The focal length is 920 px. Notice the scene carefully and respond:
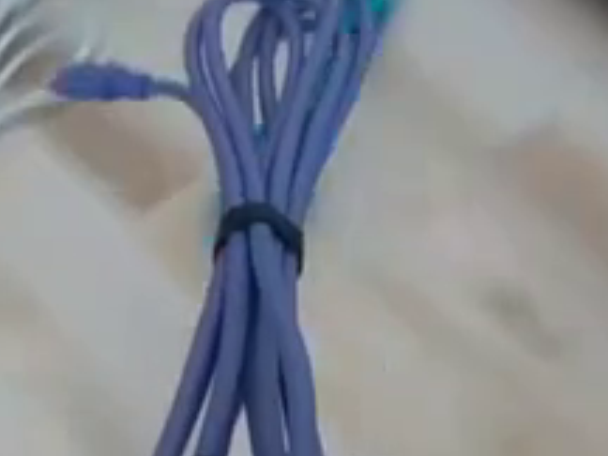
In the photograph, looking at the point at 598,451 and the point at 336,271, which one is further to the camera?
the point at 336,271

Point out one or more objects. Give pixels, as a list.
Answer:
- bundled purple cable (266, 254)

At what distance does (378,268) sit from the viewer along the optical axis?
0.331 m

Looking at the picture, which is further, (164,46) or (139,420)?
(164,46)

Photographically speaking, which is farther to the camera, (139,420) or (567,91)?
(567,91)

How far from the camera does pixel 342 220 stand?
34.3 cm

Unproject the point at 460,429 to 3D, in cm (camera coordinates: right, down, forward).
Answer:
(4.9, 6.4, 29.3)

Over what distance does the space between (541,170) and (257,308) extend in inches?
10.55

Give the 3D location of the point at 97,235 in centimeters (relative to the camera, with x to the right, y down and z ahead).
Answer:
(-7.1, 0.3, 31.1)

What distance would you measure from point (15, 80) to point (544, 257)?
203mm

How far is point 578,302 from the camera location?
0.330m

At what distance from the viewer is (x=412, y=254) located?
337mm

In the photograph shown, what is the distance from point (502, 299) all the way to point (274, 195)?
0.214 metres

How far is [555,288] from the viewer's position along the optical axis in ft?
1.090

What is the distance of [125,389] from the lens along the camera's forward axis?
0.920 ft

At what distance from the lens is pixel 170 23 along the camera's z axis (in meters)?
0.371

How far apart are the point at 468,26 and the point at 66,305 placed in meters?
0.209

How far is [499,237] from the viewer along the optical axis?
1.132 feet
